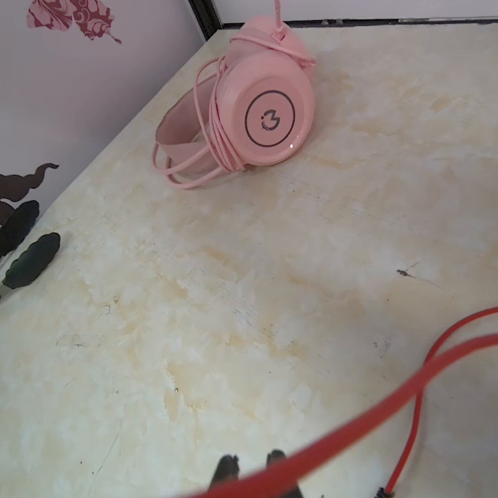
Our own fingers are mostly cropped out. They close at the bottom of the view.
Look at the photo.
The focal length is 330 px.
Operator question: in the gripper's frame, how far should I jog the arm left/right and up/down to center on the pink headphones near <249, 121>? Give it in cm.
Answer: right: 0.4, up: 7.1
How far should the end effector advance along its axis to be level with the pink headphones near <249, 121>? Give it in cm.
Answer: 29.7
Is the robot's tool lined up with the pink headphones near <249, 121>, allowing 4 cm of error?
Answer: no
